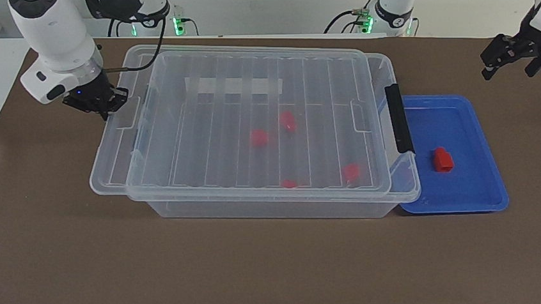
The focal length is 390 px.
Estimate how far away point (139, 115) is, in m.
0.850
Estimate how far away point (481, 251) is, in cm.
86.8
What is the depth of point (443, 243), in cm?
87.7
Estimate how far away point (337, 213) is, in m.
0.913
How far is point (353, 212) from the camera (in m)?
0.916
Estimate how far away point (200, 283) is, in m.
0.821
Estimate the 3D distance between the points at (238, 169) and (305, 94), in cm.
23.8
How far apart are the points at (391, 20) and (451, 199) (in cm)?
63.6
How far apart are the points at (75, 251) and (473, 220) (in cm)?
89.8
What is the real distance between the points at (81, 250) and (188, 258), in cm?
23.6
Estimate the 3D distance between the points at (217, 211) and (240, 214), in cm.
5.4
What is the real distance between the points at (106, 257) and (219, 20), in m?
1.386
